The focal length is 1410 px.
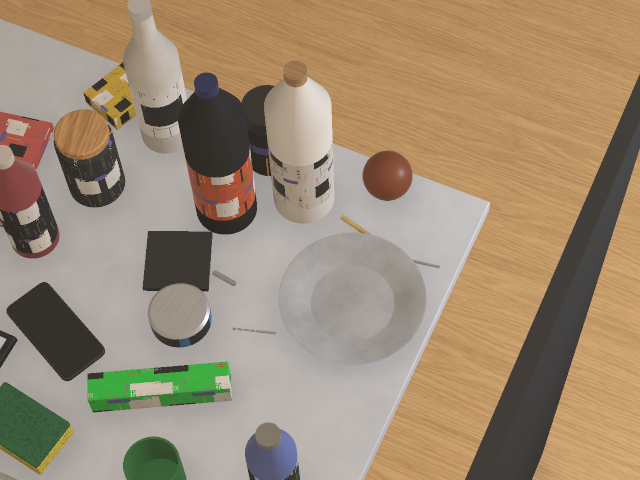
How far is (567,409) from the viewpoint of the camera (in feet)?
9.10

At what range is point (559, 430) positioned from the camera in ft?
9.03

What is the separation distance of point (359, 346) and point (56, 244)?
46.1 cm

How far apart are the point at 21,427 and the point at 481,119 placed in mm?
1564

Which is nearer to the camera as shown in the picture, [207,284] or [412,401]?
[207,284]

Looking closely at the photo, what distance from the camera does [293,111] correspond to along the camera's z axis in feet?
5.87

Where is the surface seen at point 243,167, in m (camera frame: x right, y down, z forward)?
(-0.102, -0.097, 1.881)

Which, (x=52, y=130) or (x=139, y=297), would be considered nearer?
(x=139, y=297)

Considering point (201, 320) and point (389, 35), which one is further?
point (389, 35)

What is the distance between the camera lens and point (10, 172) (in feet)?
6.02

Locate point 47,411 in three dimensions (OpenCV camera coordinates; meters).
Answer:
(-0.358, 0.225, 1.845)

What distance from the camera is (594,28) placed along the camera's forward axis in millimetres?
3224

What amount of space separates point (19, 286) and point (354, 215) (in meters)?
0.48

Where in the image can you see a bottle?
[300,146]

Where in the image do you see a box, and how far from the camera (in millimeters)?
[112, 98], 2090 millimeters

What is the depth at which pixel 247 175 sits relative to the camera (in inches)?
75.15

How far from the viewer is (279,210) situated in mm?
2011

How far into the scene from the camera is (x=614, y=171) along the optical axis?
1486 mm

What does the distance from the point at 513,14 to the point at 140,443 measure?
1.79m
